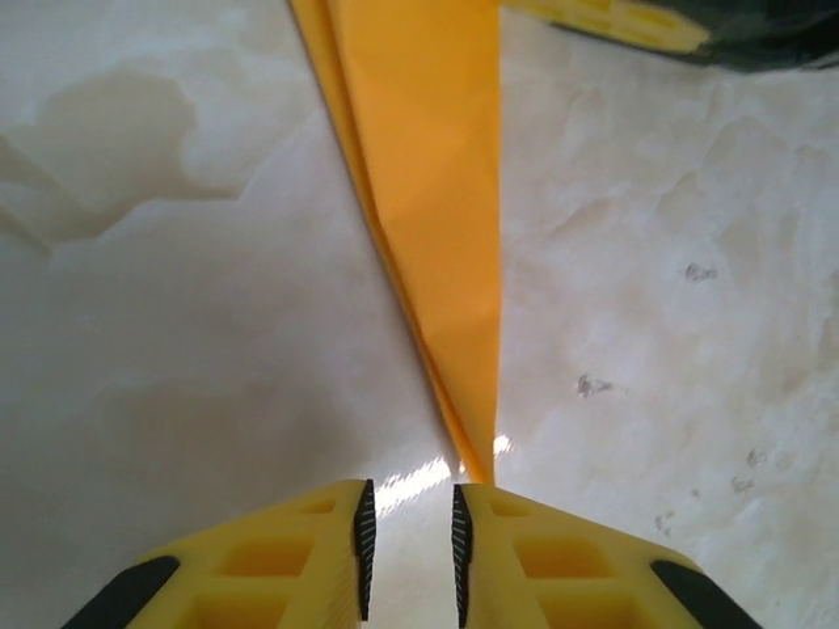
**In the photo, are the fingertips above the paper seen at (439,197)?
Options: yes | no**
no

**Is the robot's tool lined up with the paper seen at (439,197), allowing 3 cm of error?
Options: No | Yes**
No

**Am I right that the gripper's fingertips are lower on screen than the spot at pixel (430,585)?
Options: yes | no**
no

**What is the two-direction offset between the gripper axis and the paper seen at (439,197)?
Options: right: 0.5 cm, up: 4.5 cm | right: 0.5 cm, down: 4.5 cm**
right: 0.5 cm, up: 4.5 cm

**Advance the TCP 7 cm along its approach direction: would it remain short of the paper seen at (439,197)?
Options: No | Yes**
No

